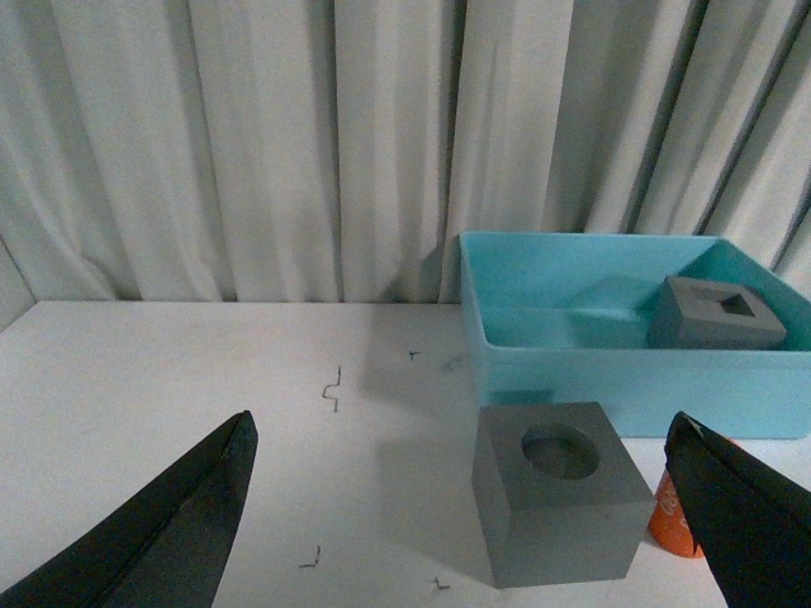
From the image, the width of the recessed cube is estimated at 118 mm.
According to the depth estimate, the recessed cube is 289 mm from the camera.
